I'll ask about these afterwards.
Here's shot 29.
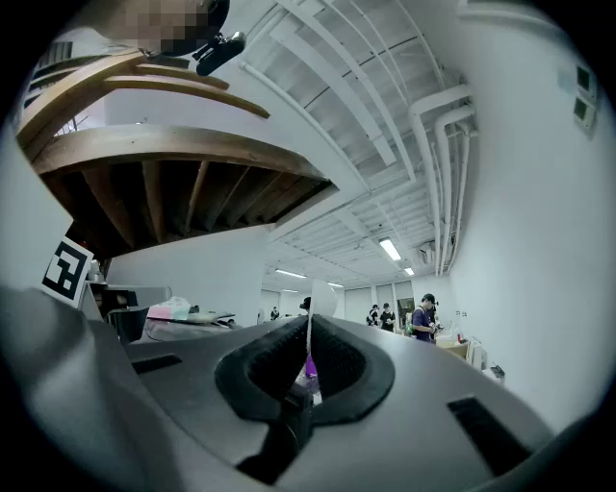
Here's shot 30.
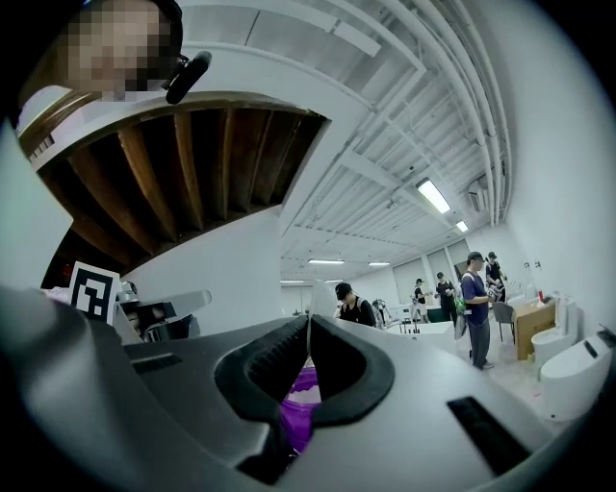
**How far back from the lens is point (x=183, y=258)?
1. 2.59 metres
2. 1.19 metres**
2

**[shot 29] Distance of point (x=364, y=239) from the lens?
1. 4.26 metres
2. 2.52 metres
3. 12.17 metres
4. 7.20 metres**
2

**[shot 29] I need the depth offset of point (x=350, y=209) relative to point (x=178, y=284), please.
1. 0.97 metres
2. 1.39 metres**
1

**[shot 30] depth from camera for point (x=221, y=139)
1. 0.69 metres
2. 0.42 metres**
1

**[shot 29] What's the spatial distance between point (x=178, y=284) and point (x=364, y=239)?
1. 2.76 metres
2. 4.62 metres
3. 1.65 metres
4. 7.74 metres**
1

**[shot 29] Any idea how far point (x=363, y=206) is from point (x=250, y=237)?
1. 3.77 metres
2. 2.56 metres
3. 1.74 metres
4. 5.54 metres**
3

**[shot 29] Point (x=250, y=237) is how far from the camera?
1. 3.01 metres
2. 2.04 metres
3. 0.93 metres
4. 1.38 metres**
2

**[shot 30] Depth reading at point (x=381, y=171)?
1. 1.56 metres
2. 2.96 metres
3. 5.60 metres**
1

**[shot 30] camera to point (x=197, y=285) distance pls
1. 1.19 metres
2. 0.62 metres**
1

